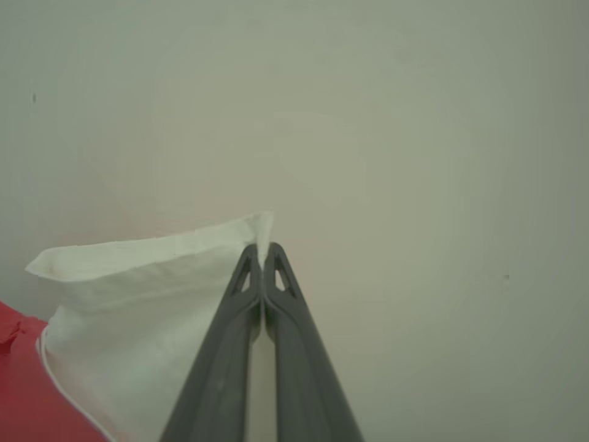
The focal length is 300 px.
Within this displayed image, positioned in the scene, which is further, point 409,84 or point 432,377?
point 432,377

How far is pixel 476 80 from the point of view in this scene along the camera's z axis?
1.014ft

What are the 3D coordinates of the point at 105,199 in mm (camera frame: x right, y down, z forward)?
(-225, -27, 343)

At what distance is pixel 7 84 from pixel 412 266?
51.7 centimetres

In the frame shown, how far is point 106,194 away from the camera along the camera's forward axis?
342 mm

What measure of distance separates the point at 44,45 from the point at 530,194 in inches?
21.76

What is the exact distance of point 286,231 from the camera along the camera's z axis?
1.090ft

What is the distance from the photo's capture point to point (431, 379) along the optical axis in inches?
13.36

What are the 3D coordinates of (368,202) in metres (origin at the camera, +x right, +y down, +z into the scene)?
(0.077, -0.019, 0.323)

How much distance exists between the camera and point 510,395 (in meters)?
0.335

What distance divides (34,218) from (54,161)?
0.082m

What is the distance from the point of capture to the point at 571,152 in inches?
12.19

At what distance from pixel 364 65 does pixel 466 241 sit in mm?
206

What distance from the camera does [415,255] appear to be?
1.067 feet

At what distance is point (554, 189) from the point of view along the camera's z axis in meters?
0.309

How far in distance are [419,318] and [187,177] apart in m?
0.302

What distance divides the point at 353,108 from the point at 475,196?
15.1 cm

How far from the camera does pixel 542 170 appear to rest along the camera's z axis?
0.309 meters

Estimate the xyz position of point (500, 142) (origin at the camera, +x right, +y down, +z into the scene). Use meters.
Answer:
(0.201, -0.076, 0.309)
